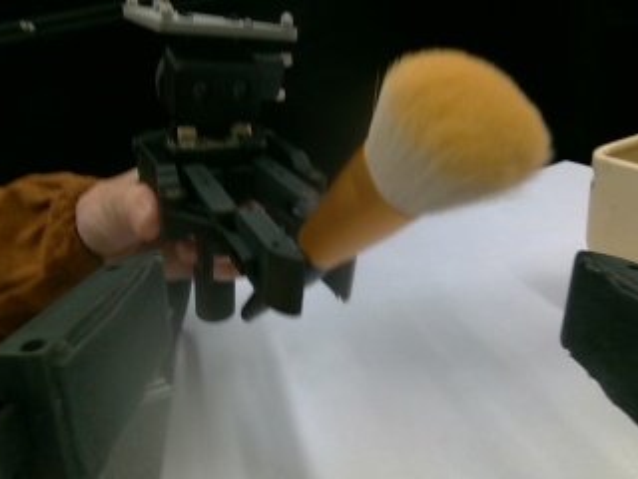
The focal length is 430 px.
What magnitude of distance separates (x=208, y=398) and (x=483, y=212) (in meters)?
0.343

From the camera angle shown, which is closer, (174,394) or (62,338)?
(62,338)

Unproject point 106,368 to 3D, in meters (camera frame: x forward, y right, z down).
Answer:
(0.066, -0.032, 0.019)

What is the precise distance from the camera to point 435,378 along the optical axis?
276 mm

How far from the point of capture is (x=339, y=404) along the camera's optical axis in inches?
10.76

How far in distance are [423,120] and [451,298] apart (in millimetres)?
297

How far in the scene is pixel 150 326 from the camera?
8.2 centimetres

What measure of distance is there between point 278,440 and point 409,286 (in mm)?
175

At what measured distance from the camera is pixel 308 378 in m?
0.300

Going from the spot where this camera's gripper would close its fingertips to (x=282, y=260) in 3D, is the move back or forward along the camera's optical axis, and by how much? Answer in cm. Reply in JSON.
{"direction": "forward", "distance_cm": 2.1}

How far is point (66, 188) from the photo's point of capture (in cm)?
24.8

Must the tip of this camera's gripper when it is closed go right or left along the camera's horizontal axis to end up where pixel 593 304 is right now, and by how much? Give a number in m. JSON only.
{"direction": "right", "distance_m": 0.041}

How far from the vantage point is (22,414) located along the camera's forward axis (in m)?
0.056

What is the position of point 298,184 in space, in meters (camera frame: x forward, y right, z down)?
(0.190, -0.009, -0.024)

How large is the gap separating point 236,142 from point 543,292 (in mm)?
261

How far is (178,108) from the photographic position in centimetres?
19.6

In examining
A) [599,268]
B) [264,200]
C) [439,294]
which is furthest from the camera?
[439,294]

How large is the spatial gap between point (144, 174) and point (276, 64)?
0.264ft

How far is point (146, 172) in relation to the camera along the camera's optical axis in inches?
7.59

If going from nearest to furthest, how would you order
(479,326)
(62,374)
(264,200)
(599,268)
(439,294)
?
(62,374), (599,268), (264,200), (479,326), (439,294)

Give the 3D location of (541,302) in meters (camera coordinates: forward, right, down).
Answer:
(0.320, 0.166, 0.047)

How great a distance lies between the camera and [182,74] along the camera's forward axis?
0.610 ft

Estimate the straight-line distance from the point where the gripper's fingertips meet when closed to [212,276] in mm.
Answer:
111

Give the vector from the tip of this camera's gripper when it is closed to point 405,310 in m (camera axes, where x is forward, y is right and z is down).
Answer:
(0.234, 0.059, 0.050)

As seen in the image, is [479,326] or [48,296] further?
[479,326]

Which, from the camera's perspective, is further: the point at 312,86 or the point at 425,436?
the point at 312,86

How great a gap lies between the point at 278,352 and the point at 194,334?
89 millimetres
